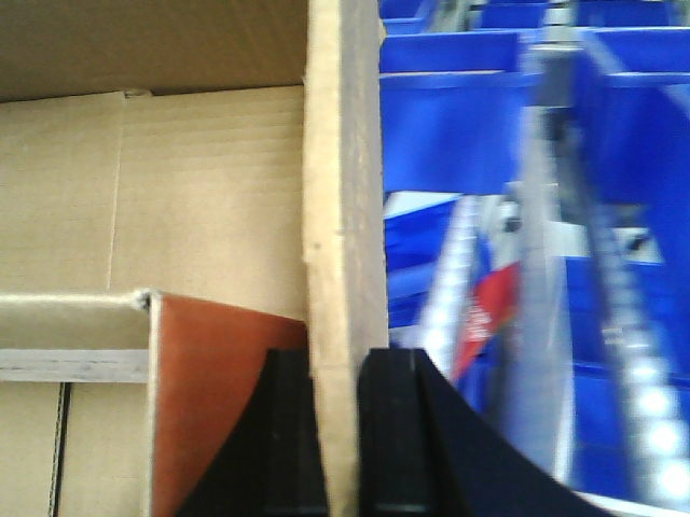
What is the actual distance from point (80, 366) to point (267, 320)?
11.1 cm

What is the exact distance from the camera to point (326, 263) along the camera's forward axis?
0.090m

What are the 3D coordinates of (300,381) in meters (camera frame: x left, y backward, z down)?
(0.008, -0.094, 0.025)

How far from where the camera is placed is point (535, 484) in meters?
0.070

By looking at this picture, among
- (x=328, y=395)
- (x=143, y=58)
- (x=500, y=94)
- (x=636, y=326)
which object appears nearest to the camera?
(x=328, y=395)

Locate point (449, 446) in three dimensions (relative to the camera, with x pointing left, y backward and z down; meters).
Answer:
(-0.015, -0.078, 0.030)

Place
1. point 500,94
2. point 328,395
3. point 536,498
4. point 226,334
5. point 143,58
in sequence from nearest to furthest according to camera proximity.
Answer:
point 536,498, point 328,395, point 226,334, point 143,58, point 500,94

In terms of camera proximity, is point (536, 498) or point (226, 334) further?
point (226, 334)

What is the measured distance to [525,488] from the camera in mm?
69

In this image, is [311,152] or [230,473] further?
[311,152]

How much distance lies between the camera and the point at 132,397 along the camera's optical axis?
0.889 feet

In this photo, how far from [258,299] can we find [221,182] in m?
0.073

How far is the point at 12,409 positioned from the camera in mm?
271

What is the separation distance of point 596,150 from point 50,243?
669 millimetres

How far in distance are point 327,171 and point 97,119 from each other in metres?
0.284

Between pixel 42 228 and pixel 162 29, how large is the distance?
0.470 feet

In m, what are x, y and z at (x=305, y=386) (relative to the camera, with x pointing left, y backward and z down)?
(0.007, -0.093, 0.025)

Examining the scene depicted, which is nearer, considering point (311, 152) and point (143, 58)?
point (311, 152)

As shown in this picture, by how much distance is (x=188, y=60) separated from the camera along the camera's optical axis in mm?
284

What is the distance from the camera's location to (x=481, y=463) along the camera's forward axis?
74 mm

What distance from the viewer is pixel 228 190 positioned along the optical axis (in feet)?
0.994

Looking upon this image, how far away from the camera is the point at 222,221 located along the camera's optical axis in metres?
0.298

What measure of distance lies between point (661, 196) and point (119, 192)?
0.592 meters
